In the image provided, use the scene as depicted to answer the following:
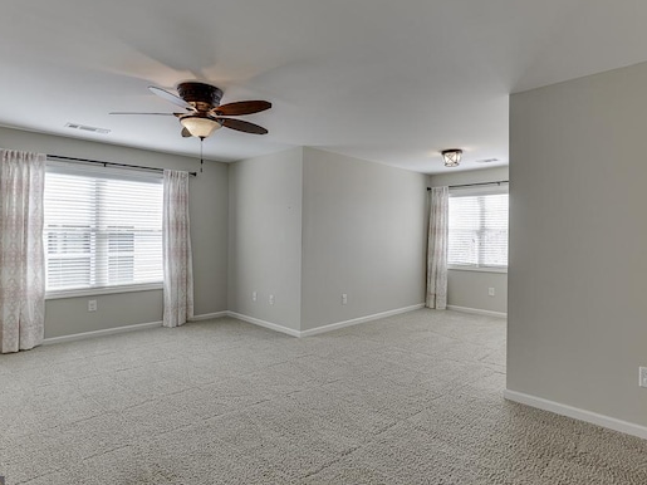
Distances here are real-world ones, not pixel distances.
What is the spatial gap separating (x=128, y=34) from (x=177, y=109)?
137cm

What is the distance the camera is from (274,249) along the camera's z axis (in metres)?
5.54

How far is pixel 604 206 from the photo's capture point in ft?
9.02

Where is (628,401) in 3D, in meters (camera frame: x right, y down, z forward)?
(2.02, 1.05, 2.66)

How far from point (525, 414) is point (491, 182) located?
4.39 metres

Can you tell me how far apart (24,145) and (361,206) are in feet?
13.7

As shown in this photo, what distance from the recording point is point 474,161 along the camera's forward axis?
597 centimetres

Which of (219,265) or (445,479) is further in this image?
(219,265)

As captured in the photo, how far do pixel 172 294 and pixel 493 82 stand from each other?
15.5 feet

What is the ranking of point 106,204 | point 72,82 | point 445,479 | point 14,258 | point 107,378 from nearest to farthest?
point 445,479 → point 72,82 → point 107,378 → point 14,258 → point 106,204

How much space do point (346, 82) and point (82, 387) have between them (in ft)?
10.9

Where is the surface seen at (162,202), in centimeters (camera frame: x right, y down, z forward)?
(-226, -56, 564)

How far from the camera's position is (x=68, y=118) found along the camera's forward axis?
3.98m

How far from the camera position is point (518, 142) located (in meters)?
3.13

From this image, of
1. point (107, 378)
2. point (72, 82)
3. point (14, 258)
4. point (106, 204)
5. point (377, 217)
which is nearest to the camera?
point (72, 82)

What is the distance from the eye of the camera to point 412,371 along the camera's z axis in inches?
153

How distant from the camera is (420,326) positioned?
575 centimetres

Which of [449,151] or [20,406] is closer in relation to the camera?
[20,406]

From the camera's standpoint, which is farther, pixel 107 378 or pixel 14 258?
pixel 14 258

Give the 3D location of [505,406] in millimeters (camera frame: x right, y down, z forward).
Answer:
(1396, 1252, 3082)

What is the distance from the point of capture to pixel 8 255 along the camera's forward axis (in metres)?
4.33

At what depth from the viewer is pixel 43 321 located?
182 inches

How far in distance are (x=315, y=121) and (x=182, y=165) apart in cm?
269
